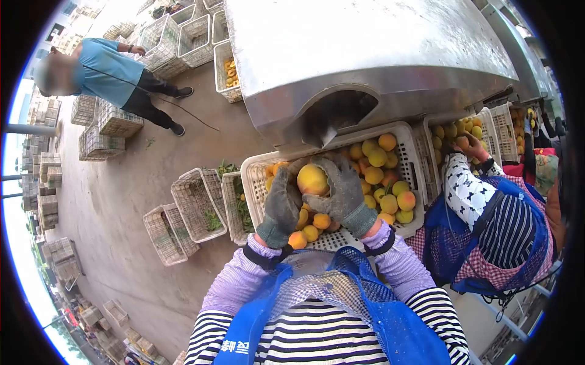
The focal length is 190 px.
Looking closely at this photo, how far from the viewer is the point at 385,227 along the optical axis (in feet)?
0.969

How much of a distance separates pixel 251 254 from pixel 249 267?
2.7 cm

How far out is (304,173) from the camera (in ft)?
1.126

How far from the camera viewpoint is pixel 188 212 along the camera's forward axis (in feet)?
4.683

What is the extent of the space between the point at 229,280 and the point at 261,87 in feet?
1.082

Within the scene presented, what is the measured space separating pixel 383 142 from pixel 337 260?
0.426 meters

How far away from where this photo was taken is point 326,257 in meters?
0.412

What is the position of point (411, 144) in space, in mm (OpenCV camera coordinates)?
(381, -114, 478)

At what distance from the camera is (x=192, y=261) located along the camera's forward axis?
1612 mm

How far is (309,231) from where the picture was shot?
655 millimetres

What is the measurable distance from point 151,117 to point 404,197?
1.849 meters

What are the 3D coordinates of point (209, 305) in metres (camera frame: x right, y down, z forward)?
(-0.151, 0.241, 0.278)

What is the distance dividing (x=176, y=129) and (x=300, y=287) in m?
1.798

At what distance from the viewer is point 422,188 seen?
18.68 inches

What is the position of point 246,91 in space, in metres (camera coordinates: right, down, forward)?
(-0.050, -0.108, 0.204)

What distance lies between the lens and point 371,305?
207 millimetres

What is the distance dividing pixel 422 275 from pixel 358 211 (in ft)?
0.679

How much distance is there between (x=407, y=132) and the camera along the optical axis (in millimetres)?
474
